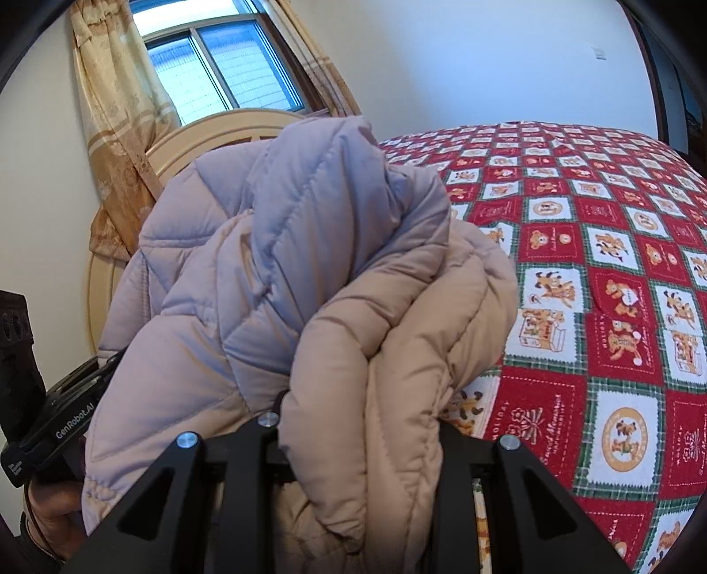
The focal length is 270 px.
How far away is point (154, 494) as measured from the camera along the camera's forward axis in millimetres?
44

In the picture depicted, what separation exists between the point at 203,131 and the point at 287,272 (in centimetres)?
136.8

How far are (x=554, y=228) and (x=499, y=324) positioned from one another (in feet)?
1.037

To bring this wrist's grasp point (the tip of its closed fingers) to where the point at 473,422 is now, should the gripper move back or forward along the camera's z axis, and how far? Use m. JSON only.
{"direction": "forward", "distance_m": 0.051}

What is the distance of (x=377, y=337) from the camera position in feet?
0.289

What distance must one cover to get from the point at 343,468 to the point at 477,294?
0.267 ft

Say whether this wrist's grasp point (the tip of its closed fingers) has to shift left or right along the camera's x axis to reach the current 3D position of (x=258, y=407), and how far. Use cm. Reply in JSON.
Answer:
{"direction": "left", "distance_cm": 3.9}

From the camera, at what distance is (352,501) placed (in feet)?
0.199

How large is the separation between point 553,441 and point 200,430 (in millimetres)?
222

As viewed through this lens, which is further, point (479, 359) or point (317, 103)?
point (317, 103)

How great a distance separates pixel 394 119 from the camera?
1.752m

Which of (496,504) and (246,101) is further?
(246,101)

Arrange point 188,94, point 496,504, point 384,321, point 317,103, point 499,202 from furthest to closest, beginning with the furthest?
point 317,103 > point 188,94 > point 499,202 > point 384,321 > point 496,504

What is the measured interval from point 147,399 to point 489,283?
6.48 inches

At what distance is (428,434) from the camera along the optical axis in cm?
7.0

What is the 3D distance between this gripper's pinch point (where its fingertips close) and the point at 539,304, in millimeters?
226

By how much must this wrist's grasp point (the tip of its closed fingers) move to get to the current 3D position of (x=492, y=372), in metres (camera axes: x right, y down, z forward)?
(0.125, 0.024, 0.075)

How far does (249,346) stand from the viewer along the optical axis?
0.343 feet

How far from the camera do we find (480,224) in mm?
374

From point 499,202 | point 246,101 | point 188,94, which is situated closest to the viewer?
point 499,202

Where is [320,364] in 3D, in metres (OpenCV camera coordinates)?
(-0.007, 0.018, 0.078)

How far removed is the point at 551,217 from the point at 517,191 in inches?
4.65

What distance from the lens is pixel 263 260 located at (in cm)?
10.5

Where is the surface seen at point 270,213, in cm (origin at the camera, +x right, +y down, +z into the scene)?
(-3.1, -3.7, 10.6)

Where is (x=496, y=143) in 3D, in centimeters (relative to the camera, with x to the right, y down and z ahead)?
(48.0, -50.4, 65.7)

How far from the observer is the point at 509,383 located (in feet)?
0.620

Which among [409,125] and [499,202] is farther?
[409,125]
